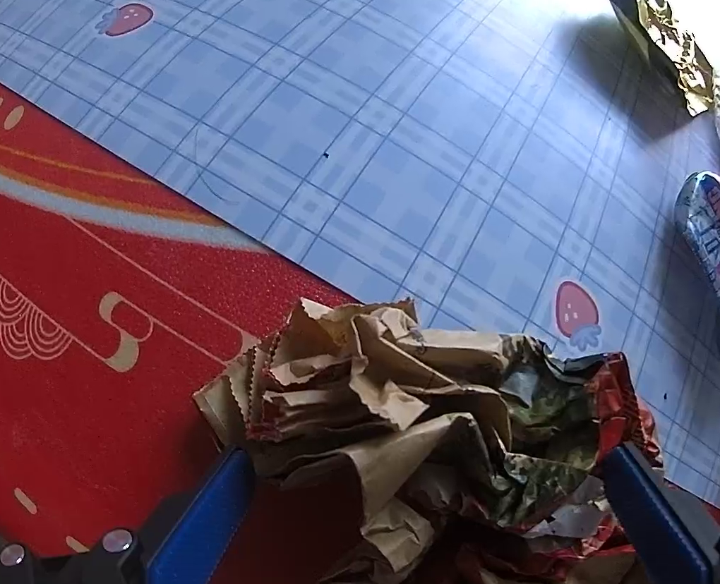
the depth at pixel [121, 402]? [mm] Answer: around 133 mm
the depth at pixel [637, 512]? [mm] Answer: around 74 mm
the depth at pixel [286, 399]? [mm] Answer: around 99 mm
